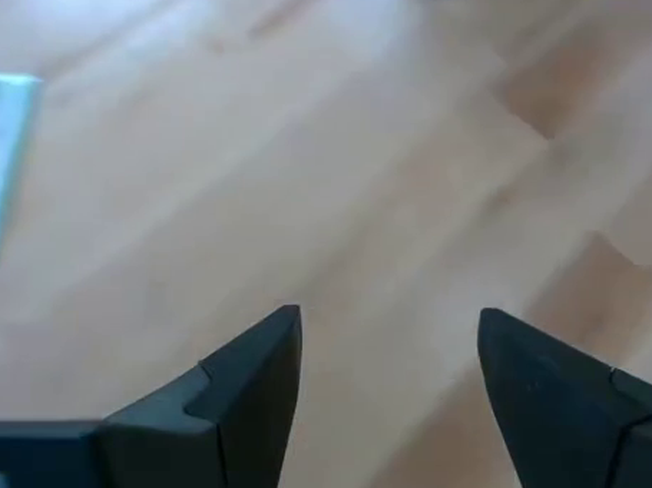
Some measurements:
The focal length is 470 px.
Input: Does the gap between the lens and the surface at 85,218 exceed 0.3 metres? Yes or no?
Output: No.
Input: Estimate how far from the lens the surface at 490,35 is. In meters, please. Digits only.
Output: 0.236
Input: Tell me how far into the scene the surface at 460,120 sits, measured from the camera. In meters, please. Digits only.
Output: 0.220
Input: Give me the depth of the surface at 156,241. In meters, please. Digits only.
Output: 0.199
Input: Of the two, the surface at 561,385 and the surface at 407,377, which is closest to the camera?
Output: surface at 561,385
